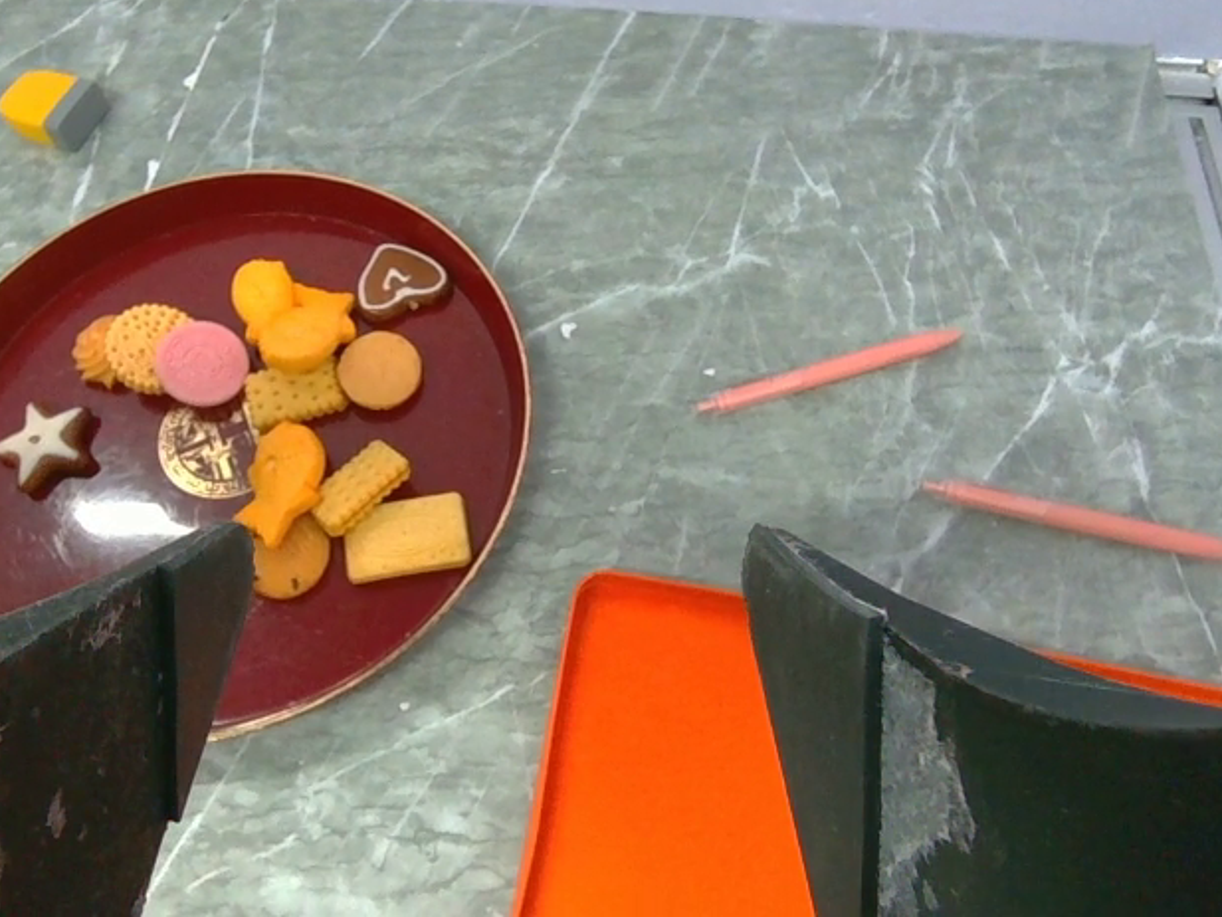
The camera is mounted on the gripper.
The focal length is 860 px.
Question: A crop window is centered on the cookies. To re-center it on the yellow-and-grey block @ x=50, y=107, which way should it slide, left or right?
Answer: left

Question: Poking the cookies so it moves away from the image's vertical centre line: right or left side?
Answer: right

